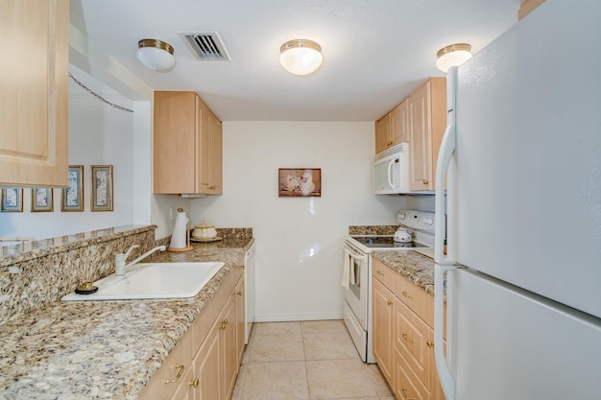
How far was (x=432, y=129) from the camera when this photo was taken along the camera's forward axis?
1.93 m

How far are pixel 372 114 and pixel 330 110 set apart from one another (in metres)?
0.46

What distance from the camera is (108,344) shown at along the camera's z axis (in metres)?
0.83

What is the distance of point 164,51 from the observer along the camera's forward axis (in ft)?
4.86

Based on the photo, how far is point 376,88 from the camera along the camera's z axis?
83.8 inches

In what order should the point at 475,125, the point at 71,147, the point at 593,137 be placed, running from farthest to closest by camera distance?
the point at 71,147 → the point at 475,125 → the point at 593,137

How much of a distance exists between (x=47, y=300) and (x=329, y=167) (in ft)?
8.19

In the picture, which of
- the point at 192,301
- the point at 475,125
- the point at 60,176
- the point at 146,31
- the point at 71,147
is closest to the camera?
the point at 475,125

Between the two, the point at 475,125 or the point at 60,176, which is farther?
the point at 60,176

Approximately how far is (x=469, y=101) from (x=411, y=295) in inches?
46.0

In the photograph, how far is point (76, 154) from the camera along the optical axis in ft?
8.36

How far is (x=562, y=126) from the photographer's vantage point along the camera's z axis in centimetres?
51

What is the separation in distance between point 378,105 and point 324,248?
5.19 feet

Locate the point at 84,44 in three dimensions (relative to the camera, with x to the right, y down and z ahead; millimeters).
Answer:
(-1146, -827, 1465)

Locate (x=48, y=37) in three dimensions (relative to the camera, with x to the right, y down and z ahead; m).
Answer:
(-0.80, -0.51, 0.87)

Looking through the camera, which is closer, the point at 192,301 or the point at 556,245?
the point at 556,245

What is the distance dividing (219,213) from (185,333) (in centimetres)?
210

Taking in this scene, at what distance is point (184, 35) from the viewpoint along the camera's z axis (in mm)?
1400

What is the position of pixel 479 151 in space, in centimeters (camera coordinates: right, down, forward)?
(47, -13, 74)

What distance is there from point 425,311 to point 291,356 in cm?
144

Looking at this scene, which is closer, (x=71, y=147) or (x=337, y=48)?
(x=337, y=48)

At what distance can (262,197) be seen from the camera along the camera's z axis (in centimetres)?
306

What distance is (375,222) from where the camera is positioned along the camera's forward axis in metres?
3.10
